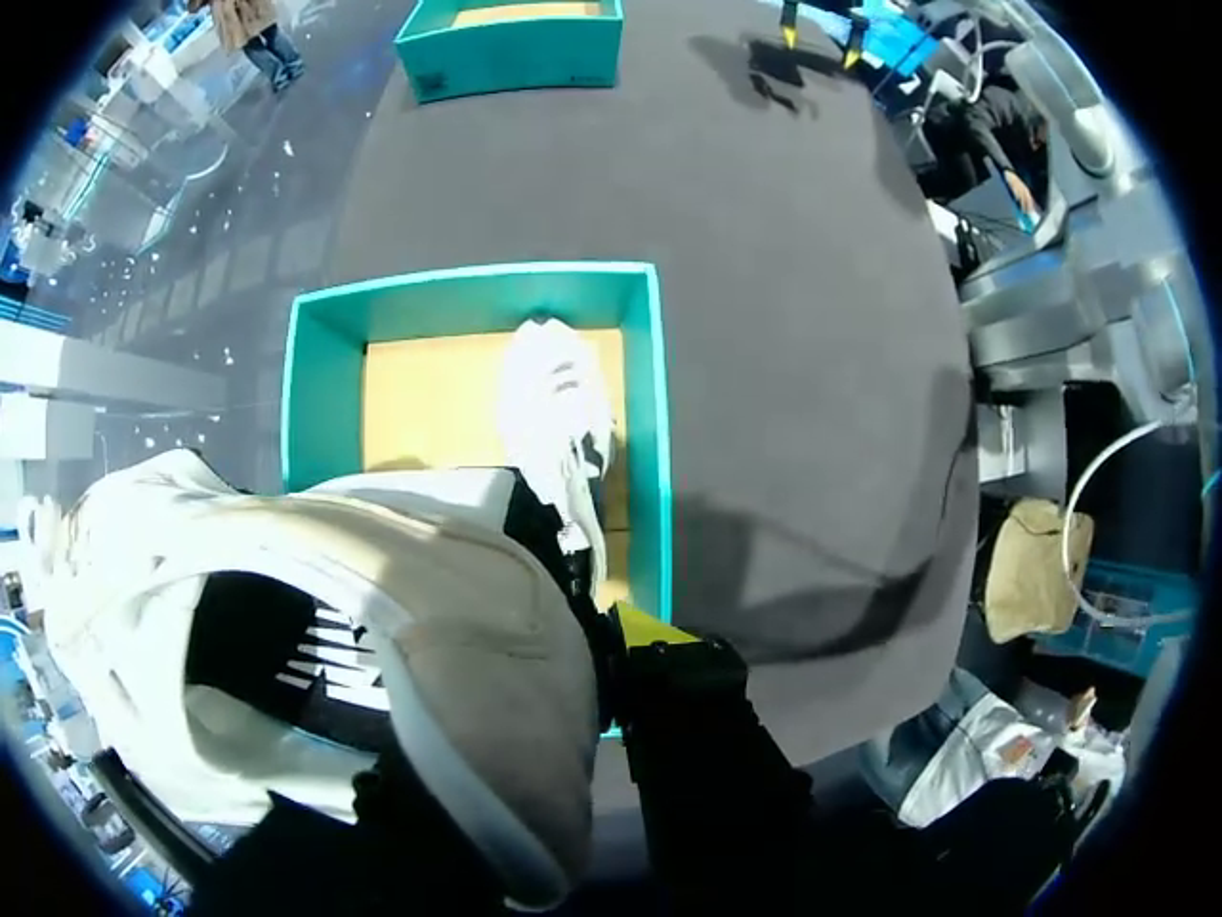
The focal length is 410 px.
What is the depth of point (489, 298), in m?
0.31
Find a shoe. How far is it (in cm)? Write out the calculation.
Location: (558, 421)
Opposite edges: (506, 456), (611, 456)
Size in pixels = 611 - 506 = 105 px
Real size ≈ 8.9 cm
Distance from the camera = focal length × real size / size in pixels = 410 × 8.9 / 105 = 34.8 cm
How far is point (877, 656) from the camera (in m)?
0.44
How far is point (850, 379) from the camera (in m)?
0.43
